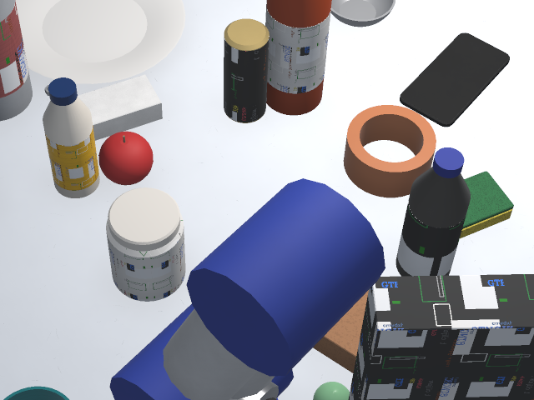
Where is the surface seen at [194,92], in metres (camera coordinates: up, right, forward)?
(0.136, -0.092, 1.444)

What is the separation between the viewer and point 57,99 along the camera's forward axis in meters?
1.22

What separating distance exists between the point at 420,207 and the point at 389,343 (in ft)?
0.88

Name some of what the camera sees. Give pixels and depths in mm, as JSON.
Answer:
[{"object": "bottle", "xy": [434, 217], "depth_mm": 1173}, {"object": "can", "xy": [245, 70], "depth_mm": 1336}]

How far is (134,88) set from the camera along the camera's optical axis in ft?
4.61

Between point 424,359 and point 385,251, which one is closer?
point 424,359

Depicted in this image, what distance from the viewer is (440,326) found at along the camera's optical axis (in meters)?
0.92

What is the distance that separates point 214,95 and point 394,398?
1.836ft

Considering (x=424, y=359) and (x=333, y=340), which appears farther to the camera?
(x=333, y=340)

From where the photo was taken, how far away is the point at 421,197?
1.17 m

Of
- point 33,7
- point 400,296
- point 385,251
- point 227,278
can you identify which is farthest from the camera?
point 33,7

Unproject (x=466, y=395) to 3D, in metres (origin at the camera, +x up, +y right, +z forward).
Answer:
(-0.175, 0.178, 1.014)

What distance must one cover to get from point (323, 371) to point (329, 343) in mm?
34

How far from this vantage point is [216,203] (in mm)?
1336

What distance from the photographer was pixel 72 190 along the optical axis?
1.32 metres

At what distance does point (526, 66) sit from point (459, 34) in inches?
3.85

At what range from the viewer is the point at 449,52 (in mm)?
1492

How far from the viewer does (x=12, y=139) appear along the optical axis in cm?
138.7
